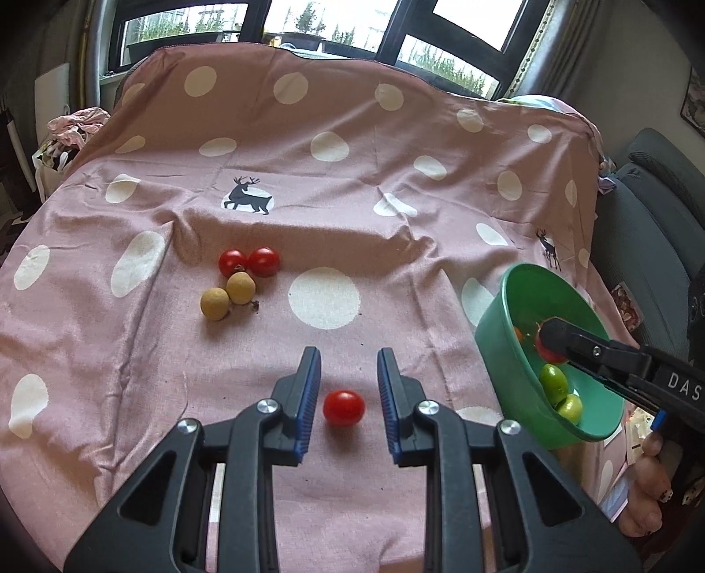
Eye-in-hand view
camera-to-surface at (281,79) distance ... 39 cm.
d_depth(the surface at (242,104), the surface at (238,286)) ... 18 cm.
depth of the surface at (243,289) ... 21 cm.
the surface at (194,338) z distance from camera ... 18 cm.
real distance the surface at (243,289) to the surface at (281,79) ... 44 cm.
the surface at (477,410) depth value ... 18 cm.
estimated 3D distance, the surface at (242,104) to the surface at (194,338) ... 44 cm.
